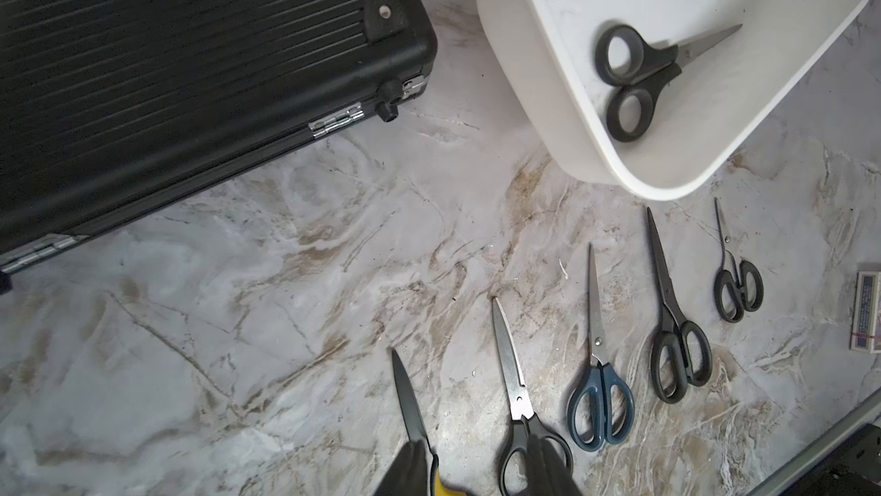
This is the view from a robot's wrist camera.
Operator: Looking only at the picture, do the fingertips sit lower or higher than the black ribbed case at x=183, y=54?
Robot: lower
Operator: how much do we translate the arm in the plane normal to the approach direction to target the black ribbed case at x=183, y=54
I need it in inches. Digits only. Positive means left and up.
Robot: 5.4, 3.8
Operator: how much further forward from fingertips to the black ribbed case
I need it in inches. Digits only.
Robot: 4.6
